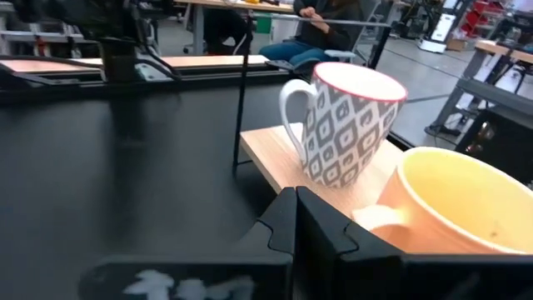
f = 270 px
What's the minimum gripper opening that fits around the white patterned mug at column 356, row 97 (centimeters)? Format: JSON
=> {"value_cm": 9.9}
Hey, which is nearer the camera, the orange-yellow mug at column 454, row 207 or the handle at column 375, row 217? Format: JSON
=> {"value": "handle"}
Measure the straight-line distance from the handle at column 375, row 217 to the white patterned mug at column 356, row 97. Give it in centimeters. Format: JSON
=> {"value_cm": 10.2}
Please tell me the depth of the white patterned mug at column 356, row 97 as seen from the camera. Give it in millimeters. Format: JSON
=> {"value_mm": 209}
